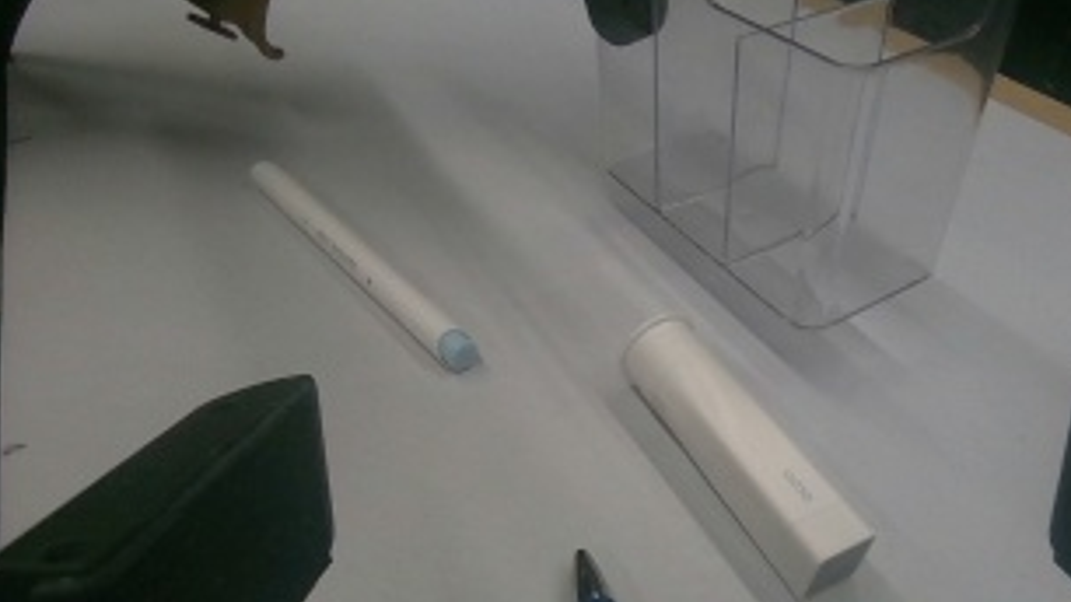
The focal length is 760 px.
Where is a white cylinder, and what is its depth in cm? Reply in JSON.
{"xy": [810, 533], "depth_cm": 18.3}
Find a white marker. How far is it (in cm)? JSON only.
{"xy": [407, 306], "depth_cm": 25.0}
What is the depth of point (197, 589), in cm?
6.2
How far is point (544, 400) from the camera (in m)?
0.237
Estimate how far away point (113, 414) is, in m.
0.219
